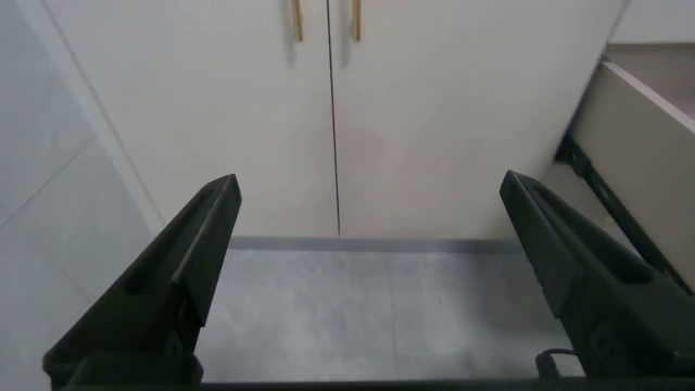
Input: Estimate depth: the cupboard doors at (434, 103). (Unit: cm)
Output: 60.4 cm from the camera.
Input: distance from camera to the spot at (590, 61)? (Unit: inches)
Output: 21.5 in from the camera.
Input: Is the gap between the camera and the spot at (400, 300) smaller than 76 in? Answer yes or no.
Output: yes
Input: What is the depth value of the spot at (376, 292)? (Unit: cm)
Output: Looks like 88.6 cm.
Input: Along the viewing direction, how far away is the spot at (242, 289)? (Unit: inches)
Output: 35.3 in from the camera.
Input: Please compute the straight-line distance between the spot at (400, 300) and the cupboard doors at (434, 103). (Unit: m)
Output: It's about 0.486 m.
